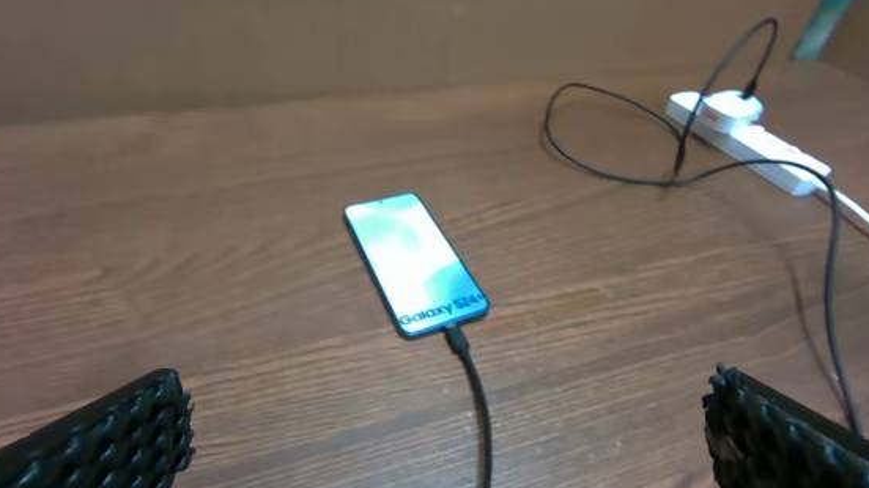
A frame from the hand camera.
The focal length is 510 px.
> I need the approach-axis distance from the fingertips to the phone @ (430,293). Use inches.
10.5
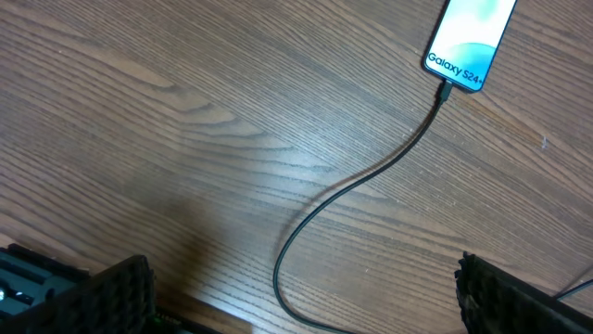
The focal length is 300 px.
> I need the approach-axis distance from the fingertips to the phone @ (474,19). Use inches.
12.0
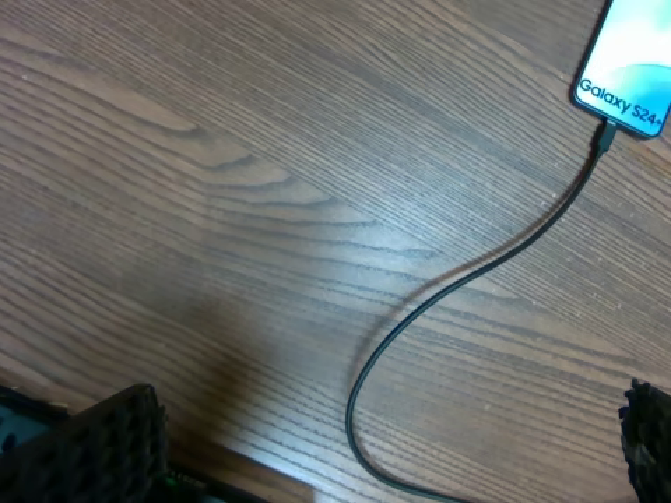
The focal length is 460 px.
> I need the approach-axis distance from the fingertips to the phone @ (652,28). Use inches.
12.0
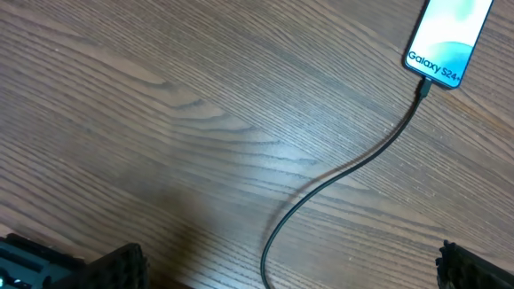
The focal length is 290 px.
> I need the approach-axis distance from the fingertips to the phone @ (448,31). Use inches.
11.8
